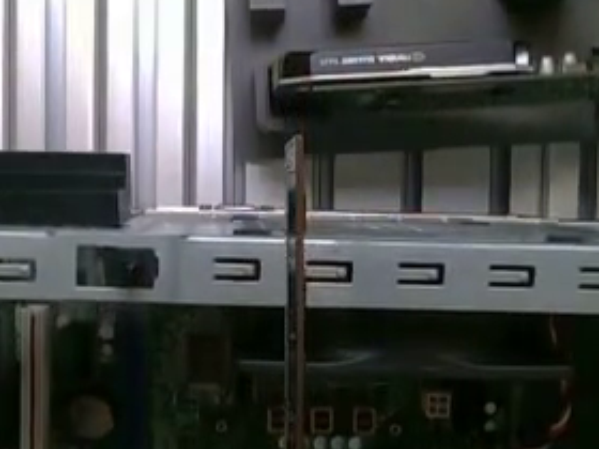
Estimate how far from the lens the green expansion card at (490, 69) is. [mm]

Approximately 298mm

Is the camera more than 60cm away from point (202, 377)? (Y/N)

N

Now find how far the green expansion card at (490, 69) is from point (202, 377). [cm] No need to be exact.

Approximately 17cm

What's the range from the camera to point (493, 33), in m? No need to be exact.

Approximately 0.37m

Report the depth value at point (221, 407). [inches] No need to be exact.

Approximately 14in

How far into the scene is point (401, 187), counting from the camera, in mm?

Approximately 377mm

